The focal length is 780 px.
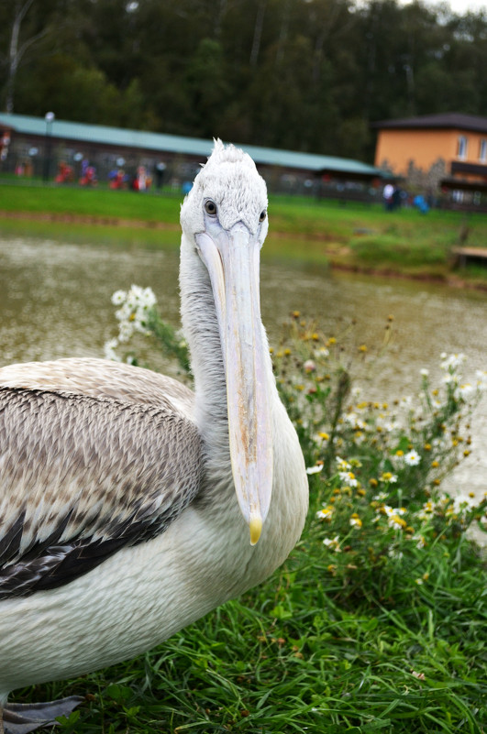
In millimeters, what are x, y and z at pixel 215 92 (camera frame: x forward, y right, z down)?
(48344, -1695, -16951)

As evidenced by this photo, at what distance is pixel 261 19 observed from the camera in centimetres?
5088

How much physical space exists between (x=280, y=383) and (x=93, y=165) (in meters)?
30.5

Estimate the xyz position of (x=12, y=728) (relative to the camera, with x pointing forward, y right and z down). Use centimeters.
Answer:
(230, -68, 106)

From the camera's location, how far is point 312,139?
5284cm

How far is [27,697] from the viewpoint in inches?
101

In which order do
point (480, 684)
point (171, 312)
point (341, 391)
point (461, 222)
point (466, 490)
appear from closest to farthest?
point (480, 684), point (341, 391), point (466, 490), point (171, 312), point (461, 222)

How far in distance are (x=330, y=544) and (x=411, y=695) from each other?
73 cm

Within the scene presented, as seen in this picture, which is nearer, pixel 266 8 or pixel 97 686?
pixel 97 686

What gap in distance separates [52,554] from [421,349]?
7.06 meters

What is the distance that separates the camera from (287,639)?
2.79 m

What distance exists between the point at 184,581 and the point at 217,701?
2.18ft

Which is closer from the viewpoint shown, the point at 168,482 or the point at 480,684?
the point at 168,482

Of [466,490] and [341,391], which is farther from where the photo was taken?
[466,490]

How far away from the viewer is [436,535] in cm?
364

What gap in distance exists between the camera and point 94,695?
2.41 m

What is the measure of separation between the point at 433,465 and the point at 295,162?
39038mm

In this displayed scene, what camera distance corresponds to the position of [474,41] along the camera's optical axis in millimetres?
63375

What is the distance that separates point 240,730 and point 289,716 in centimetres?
15

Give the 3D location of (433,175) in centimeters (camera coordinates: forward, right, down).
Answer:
(4431, 1072, -1082)

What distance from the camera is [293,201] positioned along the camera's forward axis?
33406 millimetres

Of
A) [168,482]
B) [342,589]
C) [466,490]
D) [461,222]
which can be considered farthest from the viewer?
[461,222]

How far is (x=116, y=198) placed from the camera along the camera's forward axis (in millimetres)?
25594
